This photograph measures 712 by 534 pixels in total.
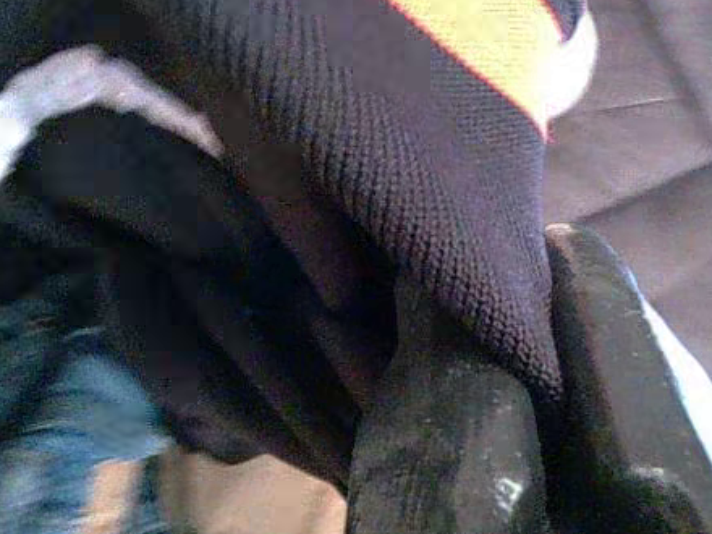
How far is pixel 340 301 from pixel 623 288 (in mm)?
38

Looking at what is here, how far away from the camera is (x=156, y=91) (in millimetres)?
107

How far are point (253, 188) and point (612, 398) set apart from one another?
5.5 cm

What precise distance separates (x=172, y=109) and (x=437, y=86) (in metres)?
0.052

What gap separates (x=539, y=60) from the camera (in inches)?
3.33

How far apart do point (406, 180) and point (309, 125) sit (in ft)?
0.033

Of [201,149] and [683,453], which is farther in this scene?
[201,149]

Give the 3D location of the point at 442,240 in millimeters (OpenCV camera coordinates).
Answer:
(8, -2, 60)

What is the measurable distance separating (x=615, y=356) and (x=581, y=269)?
0.018 meters

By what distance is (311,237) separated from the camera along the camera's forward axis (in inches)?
3.43

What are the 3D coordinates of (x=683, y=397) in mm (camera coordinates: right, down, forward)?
(30, 12, 57)

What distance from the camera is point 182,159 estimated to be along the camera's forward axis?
0.110 metres

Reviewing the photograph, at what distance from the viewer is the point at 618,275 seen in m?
0.075

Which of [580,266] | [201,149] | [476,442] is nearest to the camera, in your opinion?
[476,442]

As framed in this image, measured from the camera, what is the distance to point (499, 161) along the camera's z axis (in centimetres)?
7.2

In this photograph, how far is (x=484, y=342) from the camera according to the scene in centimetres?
6.0

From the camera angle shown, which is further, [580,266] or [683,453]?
[580,266]

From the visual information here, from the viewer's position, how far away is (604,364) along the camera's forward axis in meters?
0.061

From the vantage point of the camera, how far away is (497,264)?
62 mm

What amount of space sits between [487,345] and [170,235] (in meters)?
0.073

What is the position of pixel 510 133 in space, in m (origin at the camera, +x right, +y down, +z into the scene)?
(0.018, -0.016, 0.077)

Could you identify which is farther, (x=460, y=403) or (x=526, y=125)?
(x=526, y=125)

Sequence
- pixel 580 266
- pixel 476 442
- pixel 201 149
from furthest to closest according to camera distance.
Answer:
pixel 201 149, pixel 580 266, pixel 476 442
